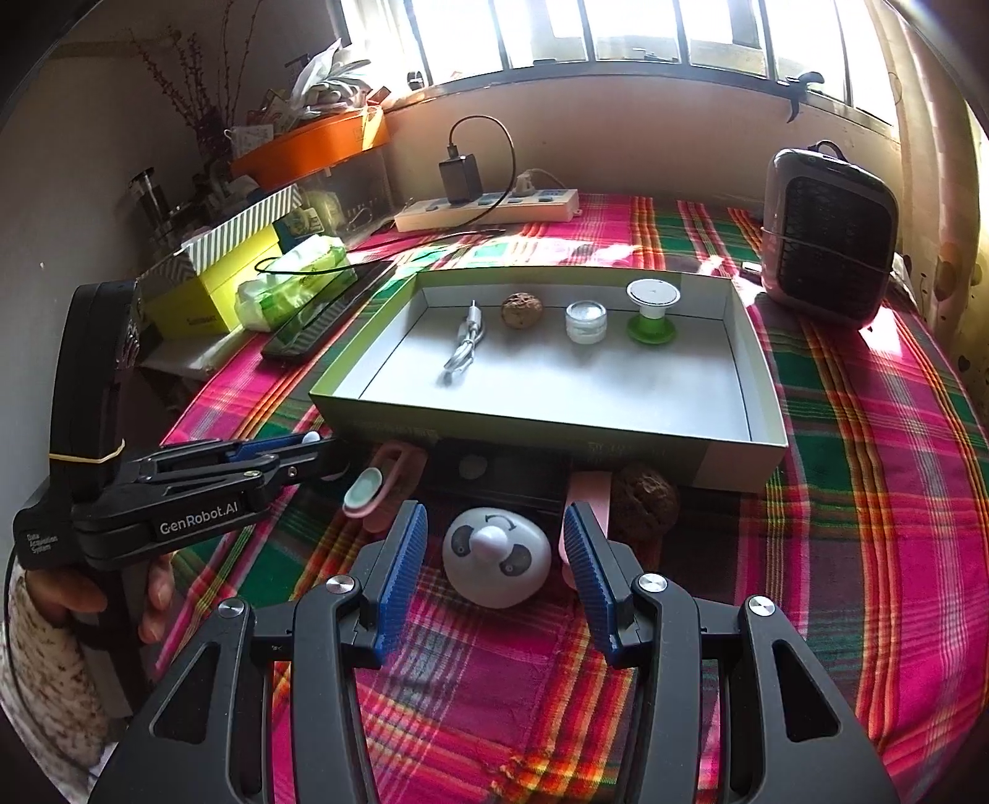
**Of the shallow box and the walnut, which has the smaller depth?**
The shallow box.

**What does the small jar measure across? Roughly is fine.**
3 cm.

